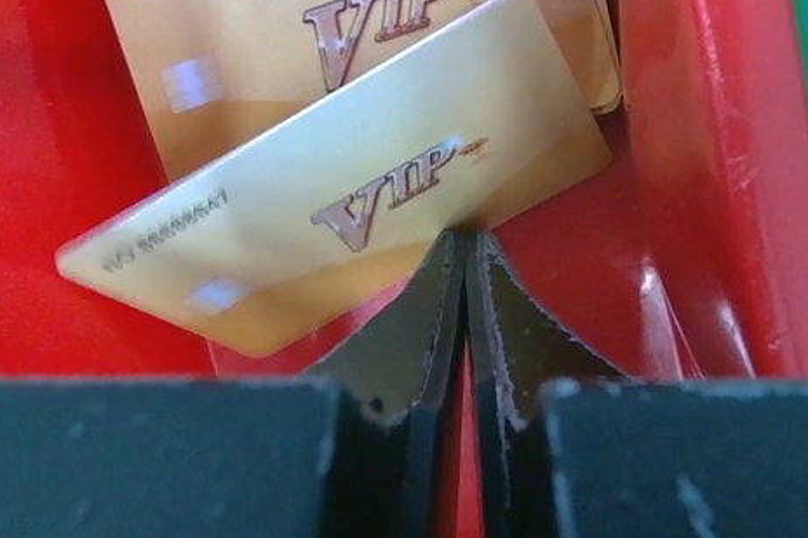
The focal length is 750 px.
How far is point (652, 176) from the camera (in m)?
0.128
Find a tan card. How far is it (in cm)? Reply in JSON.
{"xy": [457, 134], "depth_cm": 12.6}
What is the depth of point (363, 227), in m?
0.131
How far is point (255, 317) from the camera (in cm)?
13.5
